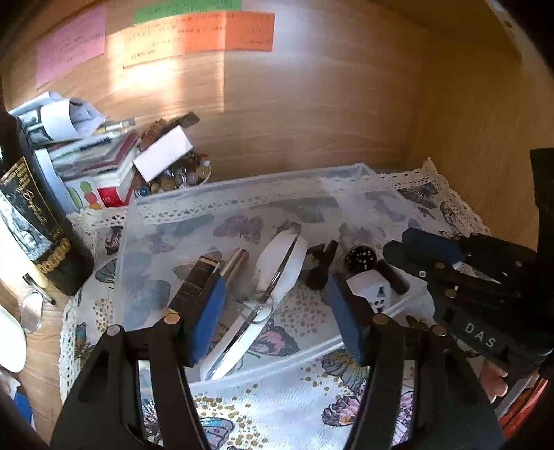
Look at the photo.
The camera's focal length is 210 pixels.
[request] How far is the surface at 390,59 from where the picture was taken? Say it as you would aloud.
[reply] ten inches
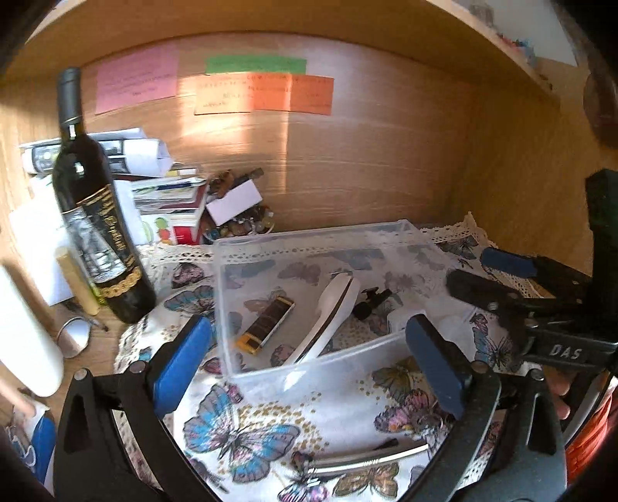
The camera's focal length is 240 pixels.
[request] How far is the surface at 313,133 from where the picture was taken? Say it as you would aloud.
[reply] thirteen inches
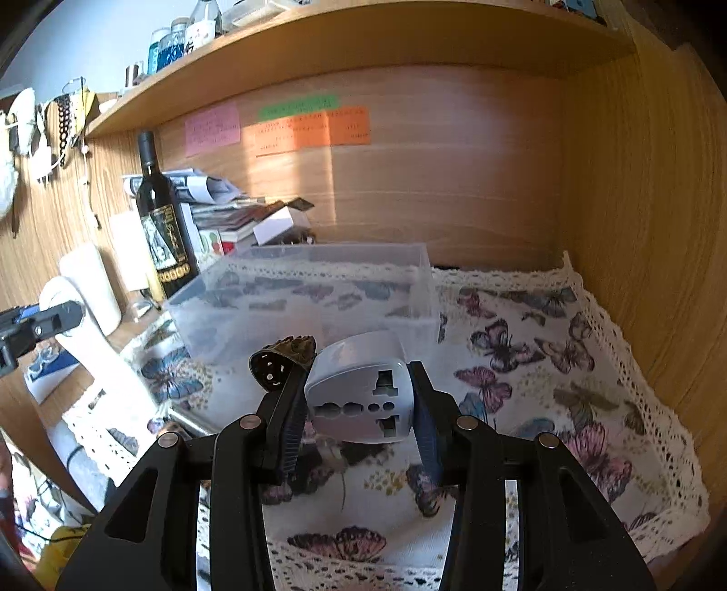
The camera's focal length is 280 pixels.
[request] How far is the surface at 248,280 from where the picture was taken? Say it as you would aloud.
[reply] sixteen inches
